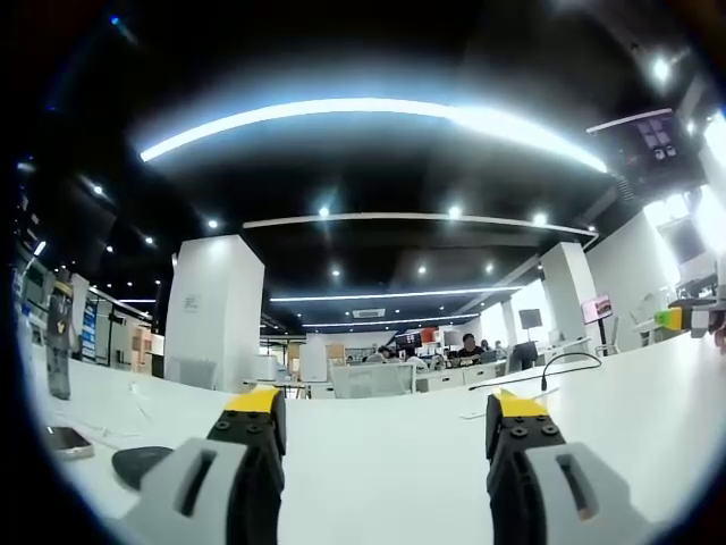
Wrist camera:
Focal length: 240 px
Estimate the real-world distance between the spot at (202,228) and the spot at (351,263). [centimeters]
Looks like 279 centimeters.
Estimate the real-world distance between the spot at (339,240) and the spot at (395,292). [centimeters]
Looks like 252 centimeters.
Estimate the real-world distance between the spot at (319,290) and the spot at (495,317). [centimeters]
Looks like 466 centimeters.
